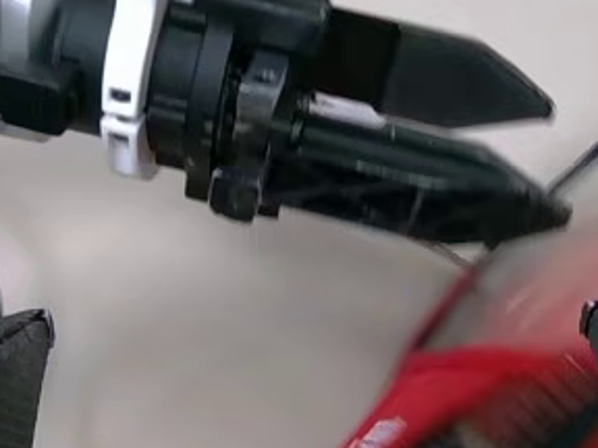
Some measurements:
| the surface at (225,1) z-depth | 22 cm. |
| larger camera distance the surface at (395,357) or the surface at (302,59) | The surface at (395,357). |
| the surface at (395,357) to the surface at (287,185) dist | 10 cm. |
